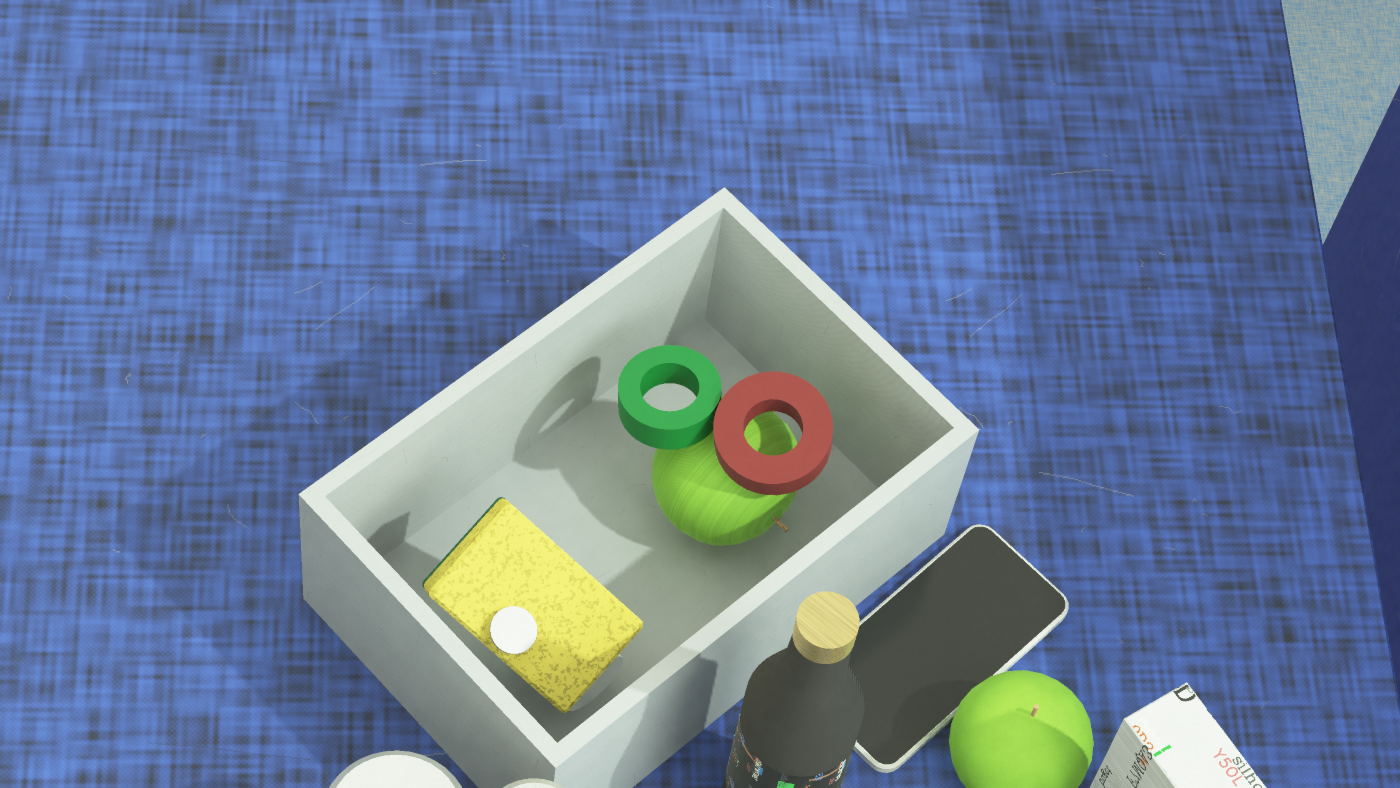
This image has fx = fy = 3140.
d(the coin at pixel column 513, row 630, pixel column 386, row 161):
0.37 m
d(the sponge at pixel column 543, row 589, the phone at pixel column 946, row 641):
0.24 m
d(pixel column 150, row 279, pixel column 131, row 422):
0.10 m
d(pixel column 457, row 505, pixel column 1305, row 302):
0.52 m
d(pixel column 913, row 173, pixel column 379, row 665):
0.46 m
